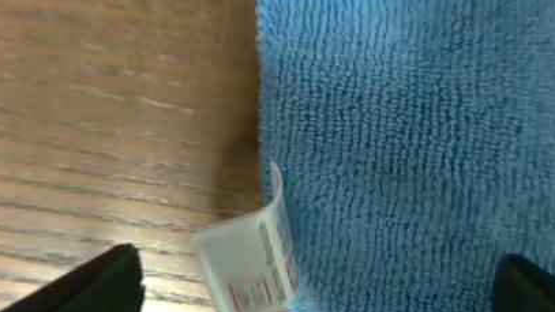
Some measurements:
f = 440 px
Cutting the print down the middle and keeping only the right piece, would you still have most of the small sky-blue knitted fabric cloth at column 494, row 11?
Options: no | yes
yes
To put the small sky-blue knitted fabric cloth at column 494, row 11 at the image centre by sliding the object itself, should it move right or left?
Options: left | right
left
